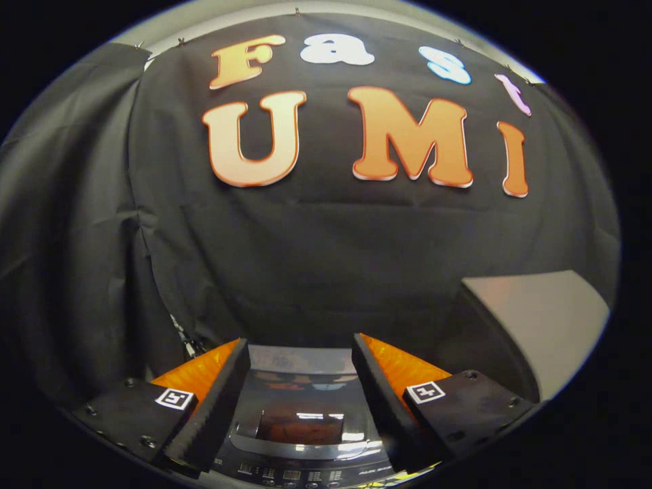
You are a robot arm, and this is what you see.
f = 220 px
[INFO] the surface at (x=335, y=168) depth estimate (millimetres): 550
[INFO] range the black cloth wall located at (x=299, y=251) to the surface at (x=161, y=130) (millimetres): 681
[INFO] farther object (the surface at (x=282, y=154) | the black cloth wall located at (x=299, y=251)): black cloth wall located at (x=299, y=251)
[INFO] the surface at (x=265, y=274) camera depth (millimetres): 682
[INFO] the surface at (x=197, y=156) depth (millimetres): 540
[INFO] the surface at (x=197, y=156) ↔ the surface at (x=265, y=274) distance (millimetres): 495
[INFO] range to the surface at (x=161, y=130) (millimetres): 472
